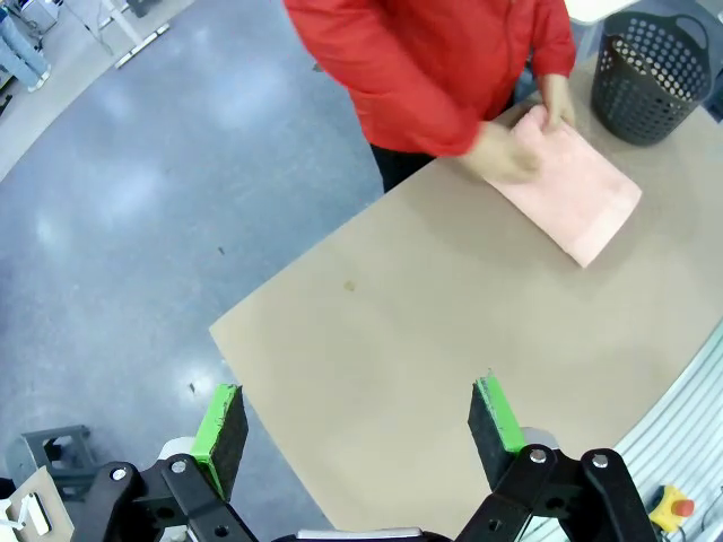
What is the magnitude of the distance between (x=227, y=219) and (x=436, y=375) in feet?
4.767

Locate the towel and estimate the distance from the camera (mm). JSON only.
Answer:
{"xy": [571, 193], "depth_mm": 624}

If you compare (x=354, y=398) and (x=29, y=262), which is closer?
(x=354, y=398)

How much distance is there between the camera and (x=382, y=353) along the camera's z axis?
663 mm

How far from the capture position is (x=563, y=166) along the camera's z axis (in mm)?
638

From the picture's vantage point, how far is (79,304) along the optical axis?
6.020ft

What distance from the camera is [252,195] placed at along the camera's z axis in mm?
1830

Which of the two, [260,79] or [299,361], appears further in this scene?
[260,79]

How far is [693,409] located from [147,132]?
271.9 cm

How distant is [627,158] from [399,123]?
507 millimetres

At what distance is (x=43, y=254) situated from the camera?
6.536ft

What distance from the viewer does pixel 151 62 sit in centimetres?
230.5

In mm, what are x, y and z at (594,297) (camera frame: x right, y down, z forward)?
(402, 35, 626)

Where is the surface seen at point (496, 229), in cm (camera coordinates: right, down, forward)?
(23.7, -8.3, 68.9)

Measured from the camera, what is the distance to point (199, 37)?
2285mm

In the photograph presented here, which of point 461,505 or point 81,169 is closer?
point 461,505

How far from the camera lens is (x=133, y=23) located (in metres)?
2.461

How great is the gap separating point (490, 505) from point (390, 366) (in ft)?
1.909
